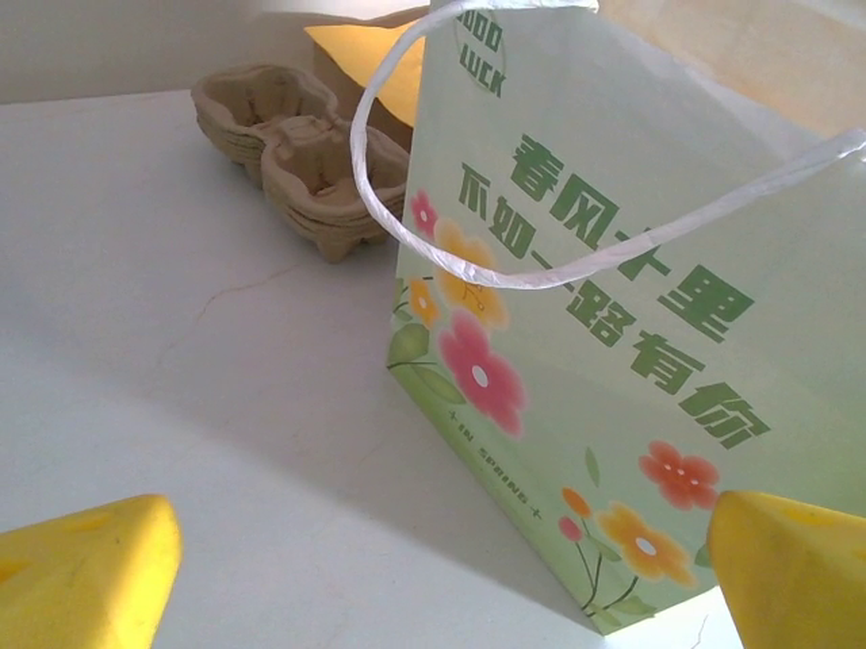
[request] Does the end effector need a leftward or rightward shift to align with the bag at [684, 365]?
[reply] Right.
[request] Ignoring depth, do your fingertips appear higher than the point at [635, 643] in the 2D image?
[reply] Yes.
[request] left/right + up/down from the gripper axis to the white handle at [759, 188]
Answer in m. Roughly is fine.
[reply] Right 0.07 m; up 0.05 m.
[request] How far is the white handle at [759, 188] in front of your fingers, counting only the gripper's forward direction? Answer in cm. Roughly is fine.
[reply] Around 5 cm.
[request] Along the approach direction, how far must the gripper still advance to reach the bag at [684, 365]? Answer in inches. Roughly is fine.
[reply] Around 3 in.
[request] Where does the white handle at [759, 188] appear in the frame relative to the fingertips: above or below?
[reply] Above.
